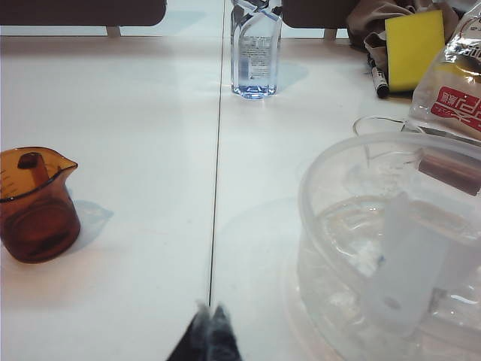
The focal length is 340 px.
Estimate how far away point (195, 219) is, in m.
0.276
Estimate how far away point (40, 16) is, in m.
0.592
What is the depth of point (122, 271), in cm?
23.7
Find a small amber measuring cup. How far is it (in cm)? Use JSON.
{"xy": [39, 219], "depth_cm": 22.4}
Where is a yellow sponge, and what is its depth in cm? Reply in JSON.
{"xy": [415, 37], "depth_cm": 44.4}
